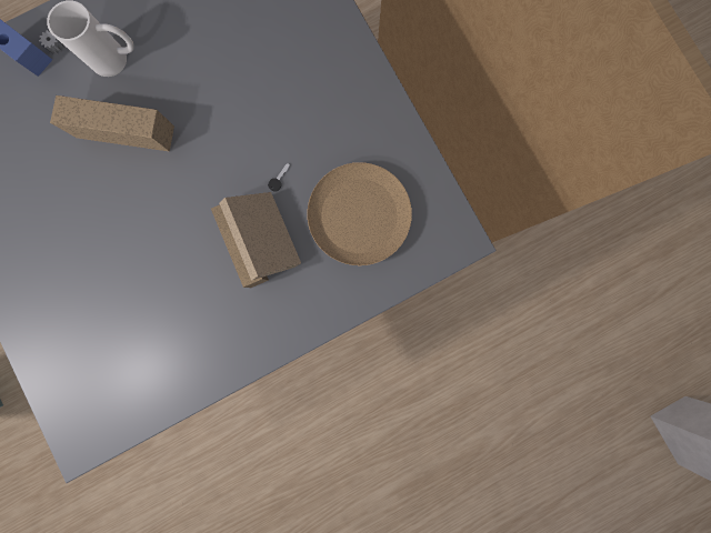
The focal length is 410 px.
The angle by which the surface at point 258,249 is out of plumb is 45 degrees.
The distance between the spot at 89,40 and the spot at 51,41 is 13.9 cm.
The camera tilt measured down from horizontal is 86 degrees.
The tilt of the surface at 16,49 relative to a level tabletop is 1 degree.
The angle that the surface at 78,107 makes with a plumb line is 90 degrees.
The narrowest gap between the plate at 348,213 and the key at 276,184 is 6.1 cm.
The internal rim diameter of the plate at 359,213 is 17.4 cm.
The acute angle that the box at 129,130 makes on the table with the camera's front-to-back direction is 82 degrees.
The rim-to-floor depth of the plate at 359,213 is 1.7 cm.
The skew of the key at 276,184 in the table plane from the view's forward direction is 33 degrees.
